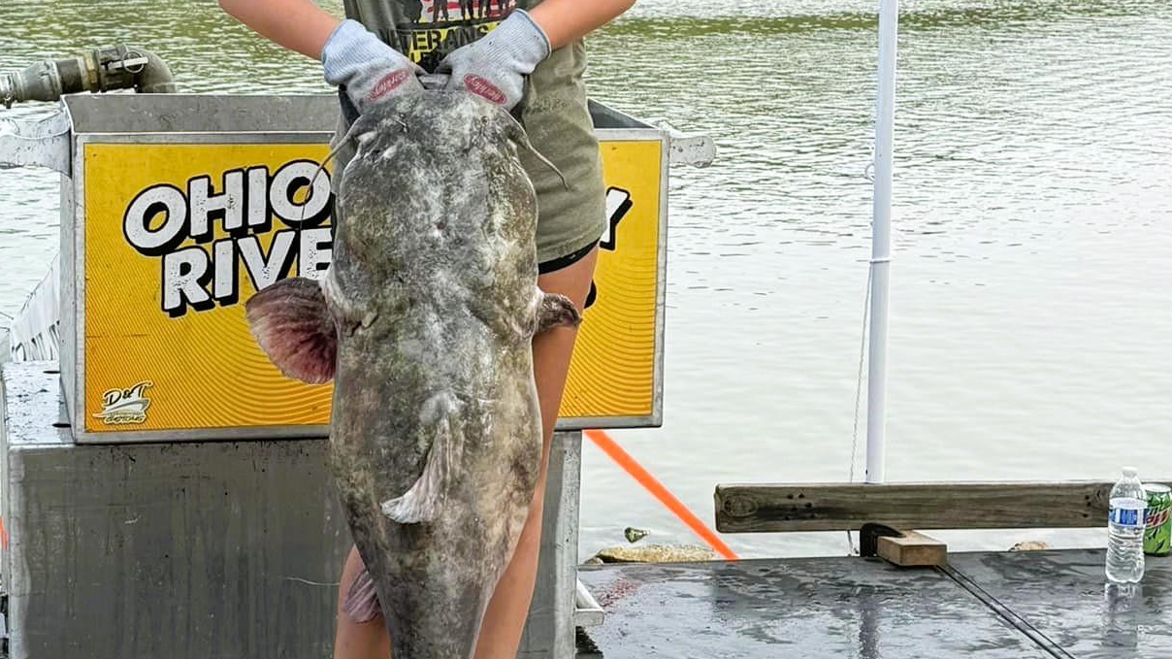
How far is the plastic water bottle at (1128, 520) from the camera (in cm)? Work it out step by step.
Opposite edges: (1128, 468), (1123, 586)
Actual span ~ 27.3 cm
Span in the image = sqrt((1128 - 1123)**2 + (586 - 468)**2) = 118 px
Focal length ~ 1930 px
Depth = focal length * actual span / span in the image = 1930 * 27.3 / 118 = 446.5 cm
